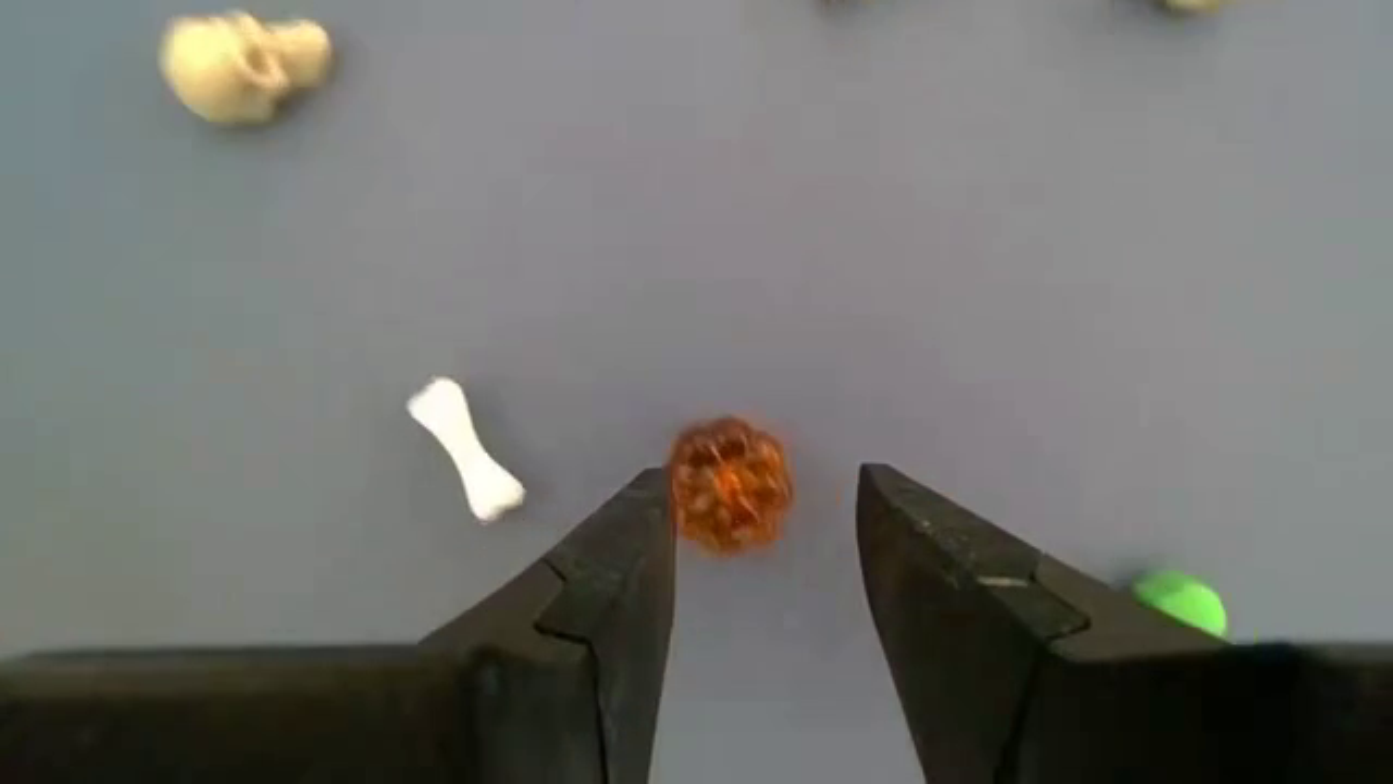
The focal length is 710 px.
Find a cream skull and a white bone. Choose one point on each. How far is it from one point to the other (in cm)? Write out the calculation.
Cream skull: pixel (240, 62), depth ~ 11.3 cm
White bone: pixel (438, 406), depth ~ 12.3 cm
Offset in the image plane ~ 6.3 cm
Depth offset = 12.3 - 11.3 = 1.0 cm
Total distance = sqrt(offset in the image plane**2 + depth offset**2) = sqrt(6.3**2 + 1.0**2) = 6.4 cm
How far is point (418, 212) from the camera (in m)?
0.126
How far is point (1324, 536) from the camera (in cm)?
13.4
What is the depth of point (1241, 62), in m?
0.133
